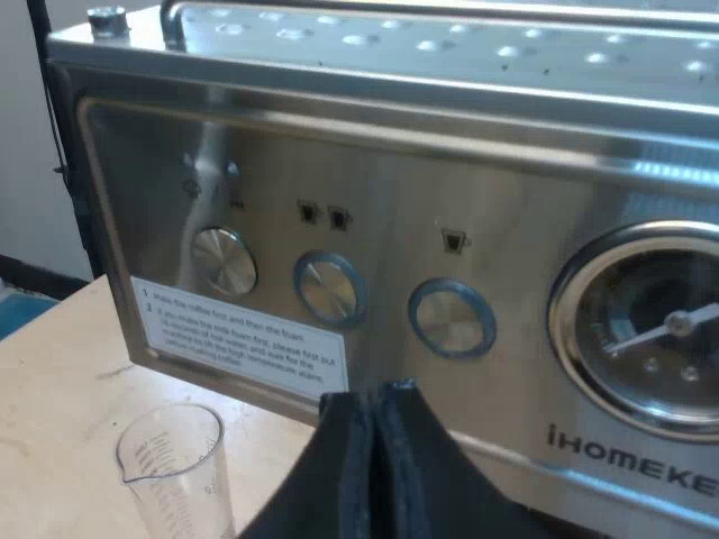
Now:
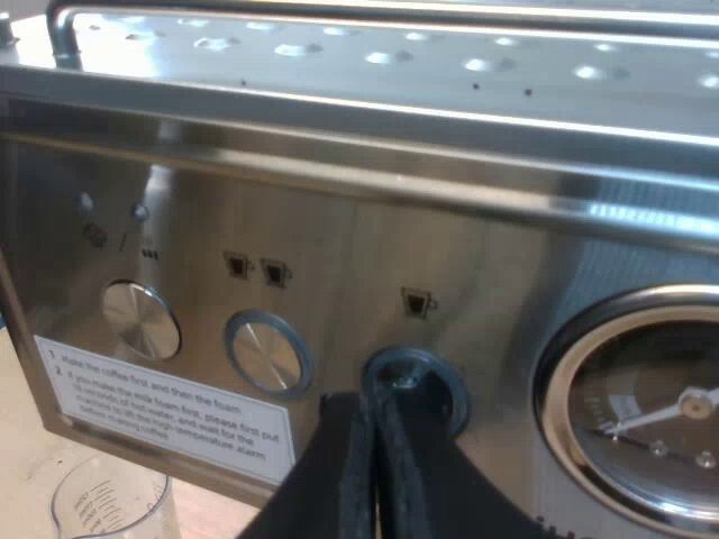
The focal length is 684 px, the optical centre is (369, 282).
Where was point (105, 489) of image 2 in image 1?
[162, 440]
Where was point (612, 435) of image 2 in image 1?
[613, 352]
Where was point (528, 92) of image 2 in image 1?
[546, 72]
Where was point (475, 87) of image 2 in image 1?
[504, 68]
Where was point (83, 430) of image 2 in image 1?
[166, 361]
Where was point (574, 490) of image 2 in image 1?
[580, 400]
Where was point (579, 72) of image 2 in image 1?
[589, 58]
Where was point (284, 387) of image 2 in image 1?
[343, 317]
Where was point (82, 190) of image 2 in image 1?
[184, 151]
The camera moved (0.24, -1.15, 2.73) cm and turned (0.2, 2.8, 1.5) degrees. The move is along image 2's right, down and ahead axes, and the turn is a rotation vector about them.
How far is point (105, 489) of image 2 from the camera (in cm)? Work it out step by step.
Same point in image 1: (162, 440)
Lens distortion: small
Corrected for the turn = (162, 440) rotated by (-0.2, -2.8, -1.5) degrees = (129, 451)
Disparity in y = 451 - 489 = -38 px
Pixels from centre = 451 - 282 = 169 px
Depth = (focal length · move down - pixels from centre · move ahead) / disparity = (684 · (-1.15) - 169 · 2.73) / (-38) = (-786.6 - 461.37) / (-38) = -1247.97 / (-38) = 32.8 cm
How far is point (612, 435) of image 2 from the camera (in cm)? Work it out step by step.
Same point in image 1: (613, 352)
Lens distortion: small
Corrected for the turn = (613, 352) rotated by (-0.2, -2.8, -1.5) degrees = (578, 347)
Disparity in y = 347 - 435 = -88 px
Pixels from centre = 347 - 282 = 65 px
Depth = (focal length · move down - pixels from centre · move ahead) / disparity = (684 · (-1.15) - 65 · 2.73) / (-88) = (-786.6 - 177.45) / (-88) = -964.05 / (-88) = 11.0 cm
